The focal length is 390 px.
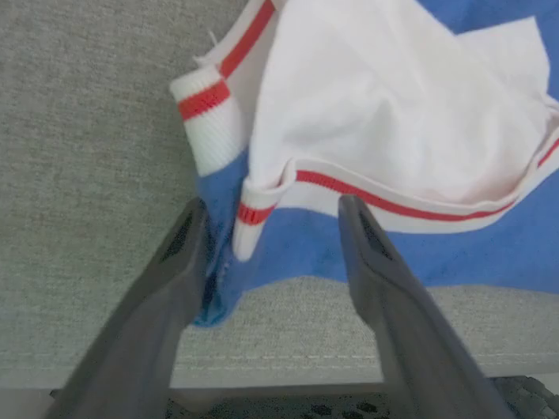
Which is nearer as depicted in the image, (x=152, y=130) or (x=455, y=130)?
(x=152, y=130)

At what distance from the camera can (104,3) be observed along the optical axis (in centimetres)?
10.6

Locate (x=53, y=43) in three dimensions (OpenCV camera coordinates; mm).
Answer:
(-64, -47, 103)

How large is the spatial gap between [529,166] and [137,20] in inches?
6.30

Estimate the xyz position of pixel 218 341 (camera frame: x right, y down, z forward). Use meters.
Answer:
(-0.023, 0.049, 0.148)

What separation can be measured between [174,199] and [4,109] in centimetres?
5.4

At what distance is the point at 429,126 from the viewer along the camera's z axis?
14.4cm

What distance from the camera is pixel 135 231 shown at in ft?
0.397

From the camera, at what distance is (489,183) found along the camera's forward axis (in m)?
0.159

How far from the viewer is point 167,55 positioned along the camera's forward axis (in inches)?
4.50

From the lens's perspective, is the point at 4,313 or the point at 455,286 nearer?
the point at 4,313

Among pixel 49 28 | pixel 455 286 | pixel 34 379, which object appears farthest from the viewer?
pixel 455 286

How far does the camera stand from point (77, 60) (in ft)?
0.347

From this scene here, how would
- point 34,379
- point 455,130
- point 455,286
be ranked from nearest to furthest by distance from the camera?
1. point 34,379
2. point 455,130
3. point 455,286

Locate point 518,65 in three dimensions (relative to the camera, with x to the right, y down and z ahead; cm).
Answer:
(9.7, -5.9, 15.8)

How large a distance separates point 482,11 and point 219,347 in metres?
0.167

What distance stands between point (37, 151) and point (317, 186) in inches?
3.37

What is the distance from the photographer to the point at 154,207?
0.121 m

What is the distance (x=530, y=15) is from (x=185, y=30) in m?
0.143

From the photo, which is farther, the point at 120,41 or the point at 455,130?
the point at 455,130

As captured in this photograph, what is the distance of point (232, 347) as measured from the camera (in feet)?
0.497

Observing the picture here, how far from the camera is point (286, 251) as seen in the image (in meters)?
0.141

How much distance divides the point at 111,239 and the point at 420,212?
0.109 m
